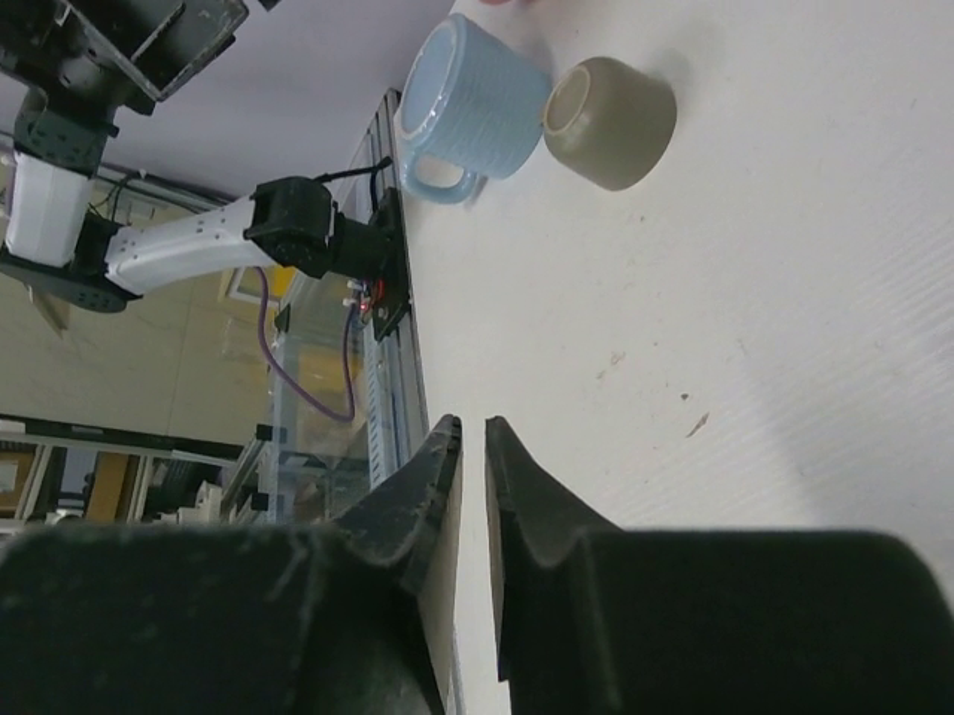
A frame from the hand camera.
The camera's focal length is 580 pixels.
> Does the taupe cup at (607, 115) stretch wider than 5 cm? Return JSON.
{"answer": true}
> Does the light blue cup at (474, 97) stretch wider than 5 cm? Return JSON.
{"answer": true}
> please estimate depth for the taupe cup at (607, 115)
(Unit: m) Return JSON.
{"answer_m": 0.31}
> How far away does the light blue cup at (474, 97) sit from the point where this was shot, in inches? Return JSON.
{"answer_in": 16}
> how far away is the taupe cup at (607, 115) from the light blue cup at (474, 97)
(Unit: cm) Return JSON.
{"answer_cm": 13}
